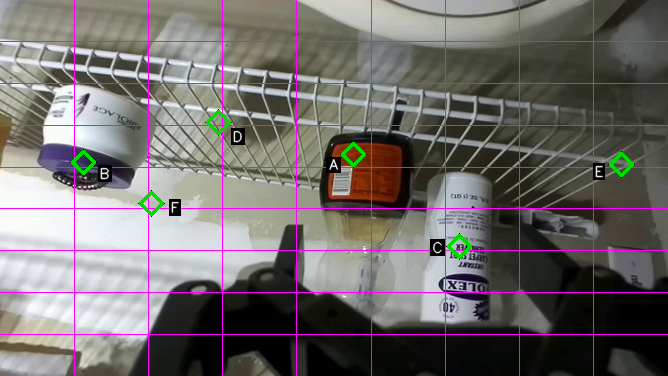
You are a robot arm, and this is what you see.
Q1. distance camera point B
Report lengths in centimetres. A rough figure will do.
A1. Point B lies at roughly 38 cm from the camera.

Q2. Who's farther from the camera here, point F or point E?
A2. As for point F and point E, the farther away is point F.

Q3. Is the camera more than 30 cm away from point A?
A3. yes

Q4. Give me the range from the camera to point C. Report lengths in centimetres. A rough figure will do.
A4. The distance between the lens and point C is 44 cm.

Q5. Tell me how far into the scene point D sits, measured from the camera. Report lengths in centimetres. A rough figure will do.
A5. The z-distance from the camera to point D is 73 cm.

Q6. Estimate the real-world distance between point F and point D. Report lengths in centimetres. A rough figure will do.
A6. The distance of point F from point D is about 19 cm.

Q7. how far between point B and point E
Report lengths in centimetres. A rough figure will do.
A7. Measured in 3D, the distance from point B to point E is 56 cm.

